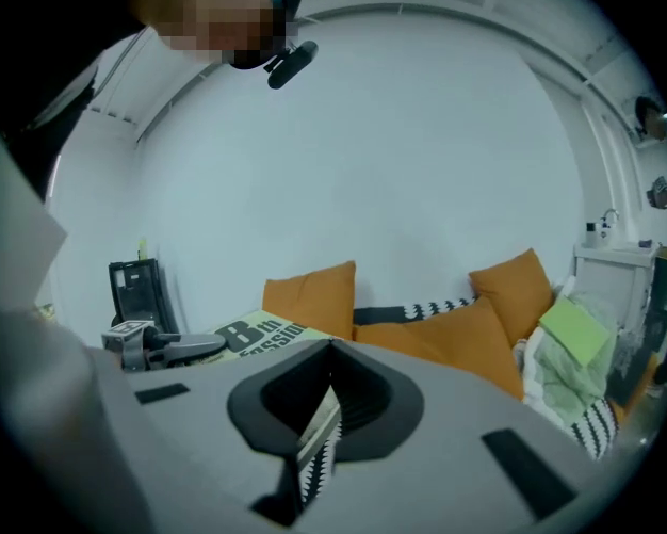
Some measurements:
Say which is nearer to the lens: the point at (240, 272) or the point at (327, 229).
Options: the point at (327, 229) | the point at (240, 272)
the point at (327, 229)
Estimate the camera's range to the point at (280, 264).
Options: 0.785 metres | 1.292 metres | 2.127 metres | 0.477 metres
0.785 metres
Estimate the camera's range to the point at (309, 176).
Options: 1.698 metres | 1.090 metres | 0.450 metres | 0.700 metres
0.700 metres
